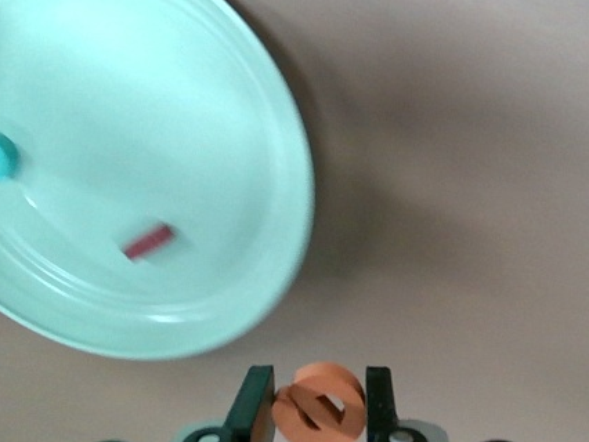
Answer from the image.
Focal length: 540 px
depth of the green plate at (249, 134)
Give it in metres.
0.239 m

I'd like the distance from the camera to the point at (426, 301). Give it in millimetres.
262 mm

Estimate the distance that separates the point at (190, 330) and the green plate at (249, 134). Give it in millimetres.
104 mm

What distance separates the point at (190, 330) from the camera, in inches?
10.8 in

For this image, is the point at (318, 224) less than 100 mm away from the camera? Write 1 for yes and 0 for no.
0

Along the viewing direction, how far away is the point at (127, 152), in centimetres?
25.8 cm

